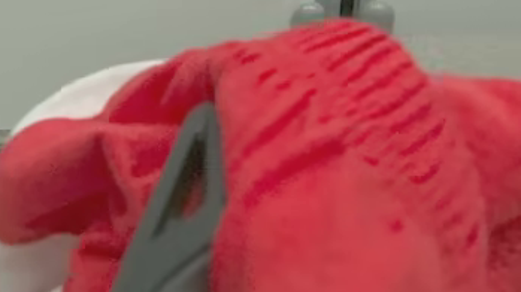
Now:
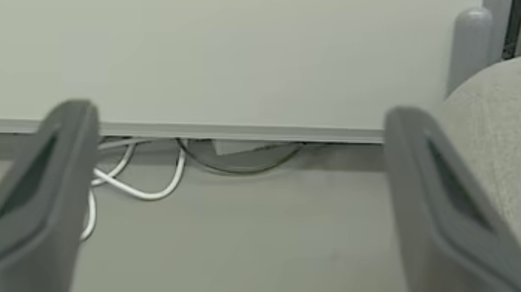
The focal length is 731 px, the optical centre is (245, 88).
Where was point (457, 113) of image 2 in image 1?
hidden
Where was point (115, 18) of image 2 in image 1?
out of view
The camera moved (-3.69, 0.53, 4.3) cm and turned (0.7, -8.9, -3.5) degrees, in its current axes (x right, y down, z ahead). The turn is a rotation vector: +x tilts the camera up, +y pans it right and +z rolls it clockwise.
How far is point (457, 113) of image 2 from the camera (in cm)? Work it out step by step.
Match in image 1: hidden, so can't triangulate
Depth by eye ≈ 47.6 cm
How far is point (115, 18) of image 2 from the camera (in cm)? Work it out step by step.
Match in image 1: out of view, so can't triangulate
Depth by eye ≈ 82.1 cm
